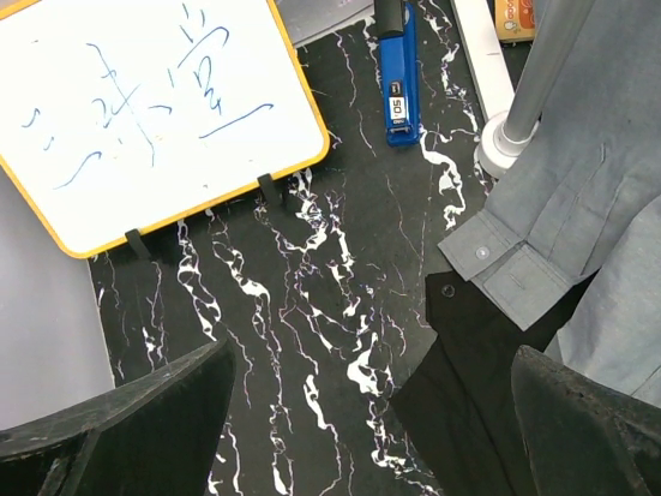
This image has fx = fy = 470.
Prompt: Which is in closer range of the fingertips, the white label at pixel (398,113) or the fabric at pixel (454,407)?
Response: the fabric

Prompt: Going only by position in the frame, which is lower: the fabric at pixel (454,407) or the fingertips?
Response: the fabric at pixel (454,407)

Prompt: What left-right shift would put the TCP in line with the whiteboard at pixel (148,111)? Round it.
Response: 0.21 m left

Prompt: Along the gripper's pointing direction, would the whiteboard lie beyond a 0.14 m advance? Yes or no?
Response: yes

